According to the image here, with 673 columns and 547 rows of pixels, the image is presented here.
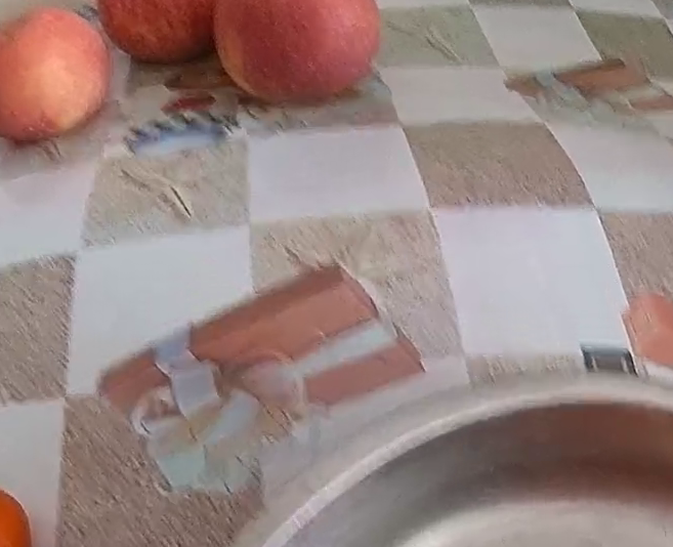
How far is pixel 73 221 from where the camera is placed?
0.233 m

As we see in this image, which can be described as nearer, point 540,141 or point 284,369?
point 284,369

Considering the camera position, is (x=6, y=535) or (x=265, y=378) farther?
(x=265, y=378)

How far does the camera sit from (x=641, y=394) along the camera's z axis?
15.3 centimetres

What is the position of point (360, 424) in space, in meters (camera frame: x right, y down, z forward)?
(0.007, 0.043, 0.178)

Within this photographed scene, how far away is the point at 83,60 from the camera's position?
0.862ft

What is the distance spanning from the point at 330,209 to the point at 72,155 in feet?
0.412

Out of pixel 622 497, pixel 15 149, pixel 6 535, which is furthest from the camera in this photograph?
pixel 15 149

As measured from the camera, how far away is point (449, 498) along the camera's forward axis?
0.503 feet

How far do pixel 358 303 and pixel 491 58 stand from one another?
0.183 metres

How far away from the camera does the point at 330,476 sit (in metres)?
0.138

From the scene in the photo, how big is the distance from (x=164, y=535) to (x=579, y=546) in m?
0.118

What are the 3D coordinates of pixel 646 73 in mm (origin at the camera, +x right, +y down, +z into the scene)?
(172, -122, 311)

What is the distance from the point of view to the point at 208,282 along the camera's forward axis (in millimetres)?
209

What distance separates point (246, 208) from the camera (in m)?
0.230

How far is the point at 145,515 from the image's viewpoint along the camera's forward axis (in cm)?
16.3

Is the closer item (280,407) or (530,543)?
(530,543)

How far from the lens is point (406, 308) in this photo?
0.199 m

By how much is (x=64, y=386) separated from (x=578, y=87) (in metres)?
0.273

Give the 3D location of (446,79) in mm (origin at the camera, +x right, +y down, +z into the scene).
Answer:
(54, -97, 296)

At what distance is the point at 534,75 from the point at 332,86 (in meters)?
0.111

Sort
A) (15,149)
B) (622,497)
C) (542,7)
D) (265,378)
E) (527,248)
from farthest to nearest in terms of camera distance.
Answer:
1. (542,7)
2. (15,149)
3. (527,248)
4. (265,378)
5. (622,497)

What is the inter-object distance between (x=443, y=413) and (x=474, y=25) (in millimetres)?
258
